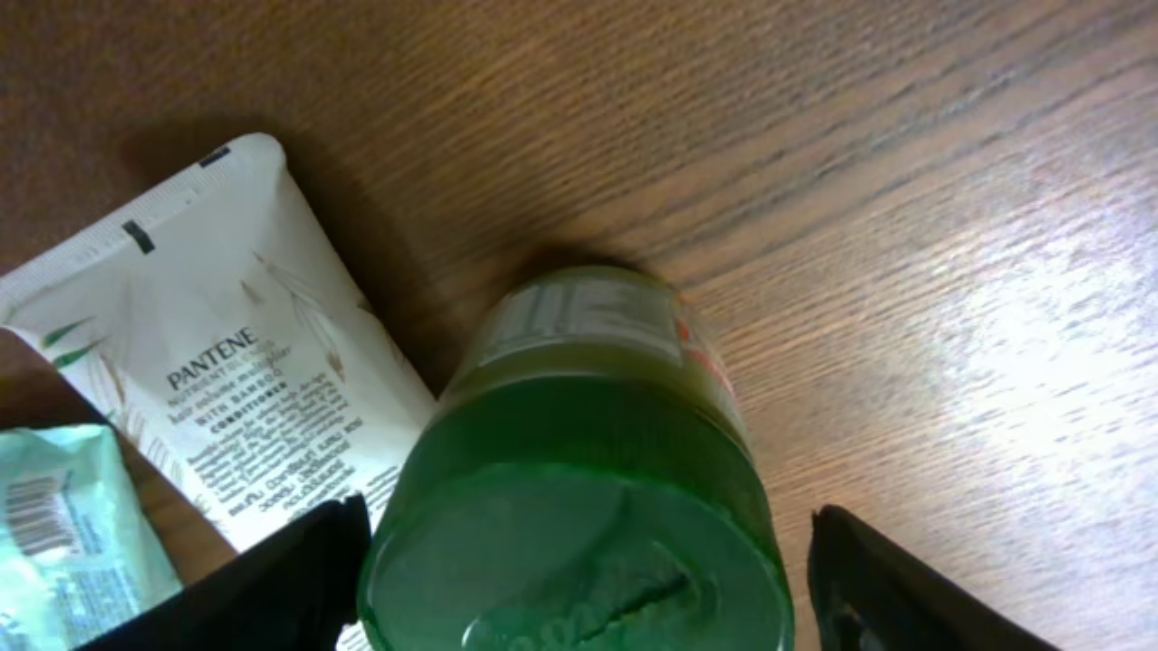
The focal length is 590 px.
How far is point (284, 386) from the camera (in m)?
0.143
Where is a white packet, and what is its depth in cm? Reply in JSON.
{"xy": [194, 315], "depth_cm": 13.7}
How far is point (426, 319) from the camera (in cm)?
16.2
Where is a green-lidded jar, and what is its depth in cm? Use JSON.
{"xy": [572, 536], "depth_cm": 7.8}
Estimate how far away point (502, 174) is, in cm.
14.5
